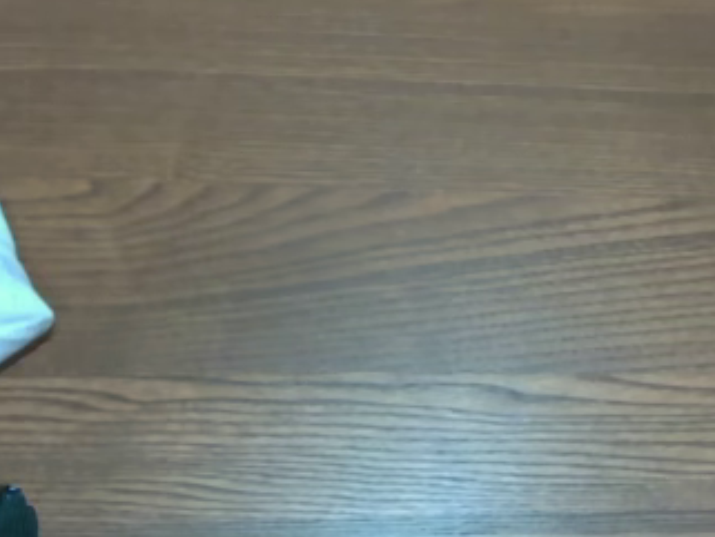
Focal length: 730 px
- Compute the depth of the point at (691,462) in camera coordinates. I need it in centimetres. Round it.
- Approximately 37 cm.
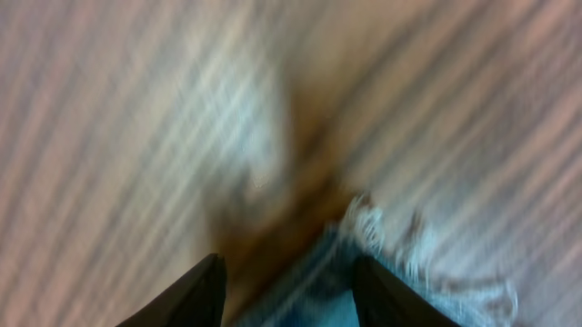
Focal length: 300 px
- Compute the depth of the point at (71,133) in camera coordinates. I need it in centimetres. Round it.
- Approximately 9 cm.
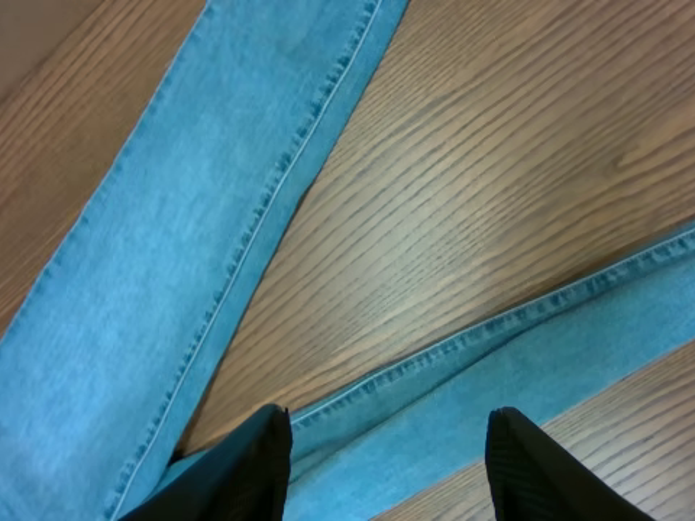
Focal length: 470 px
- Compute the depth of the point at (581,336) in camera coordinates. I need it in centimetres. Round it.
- Approximately 35 cm.
